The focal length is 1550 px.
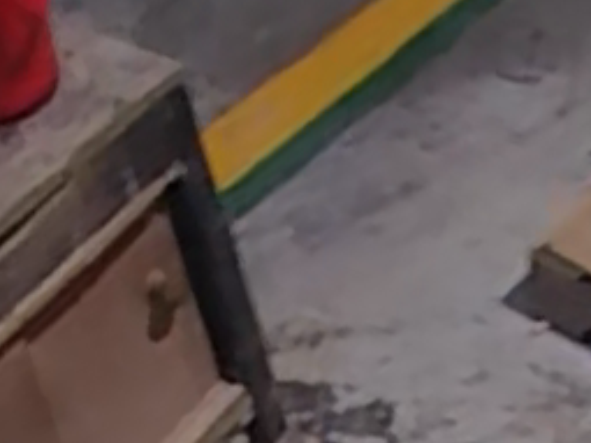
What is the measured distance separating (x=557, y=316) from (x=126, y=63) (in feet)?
2.25

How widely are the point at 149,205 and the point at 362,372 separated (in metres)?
0.49

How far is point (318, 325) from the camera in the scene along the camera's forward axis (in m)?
1.76

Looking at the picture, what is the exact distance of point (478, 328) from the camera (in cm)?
173.8

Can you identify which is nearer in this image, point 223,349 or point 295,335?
point 223,349

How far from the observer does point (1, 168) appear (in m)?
1.23

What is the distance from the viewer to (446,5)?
7.643 ft

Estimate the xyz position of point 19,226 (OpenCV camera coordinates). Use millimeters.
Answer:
(-212, 4, 1197)

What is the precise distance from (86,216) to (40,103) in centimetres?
10.1

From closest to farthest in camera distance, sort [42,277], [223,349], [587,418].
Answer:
1. [42,277]
2. [223,349]
3. [587,418]

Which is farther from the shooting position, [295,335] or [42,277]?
[295,335]

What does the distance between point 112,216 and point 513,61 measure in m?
0.99

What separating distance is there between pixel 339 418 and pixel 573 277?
1.019 feet

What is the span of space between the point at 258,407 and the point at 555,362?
14.76 inches

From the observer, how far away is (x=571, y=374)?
1.71 meters

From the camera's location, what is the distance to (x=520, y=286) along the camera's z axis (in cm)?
180.3

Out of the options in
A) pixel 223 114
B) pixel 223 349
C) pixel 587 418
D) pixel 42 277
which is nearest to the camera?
pixel 42 277

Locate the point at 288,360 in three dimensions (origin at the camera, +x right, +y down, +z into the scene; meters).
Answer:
(-0.008, 0.158, 1.764)

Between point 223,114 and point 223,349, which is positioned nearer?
point 223,349

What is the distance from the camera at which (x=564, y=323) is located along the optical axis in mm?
1764

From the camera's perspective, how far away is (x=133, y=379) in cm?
137.1

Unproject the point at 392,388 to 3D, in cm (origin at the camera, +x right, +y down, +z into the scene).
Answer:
(10.7, 18.4, 170.6)

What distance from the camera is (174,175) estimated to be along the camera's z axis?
132.4 centimetres
